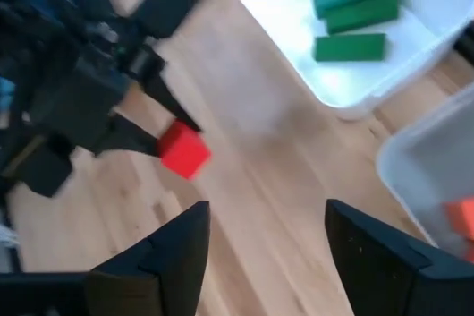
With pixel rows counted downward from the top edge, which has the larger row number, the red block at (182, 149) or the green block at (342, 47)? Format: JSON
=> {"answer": "the red block"}
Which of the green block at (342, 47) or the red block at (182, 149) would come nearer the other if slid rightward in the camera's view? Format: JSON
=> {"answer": "the red block"}
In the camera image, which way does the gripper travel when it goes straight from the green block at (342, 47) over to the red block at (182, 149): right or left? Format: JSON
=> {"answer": "left"}
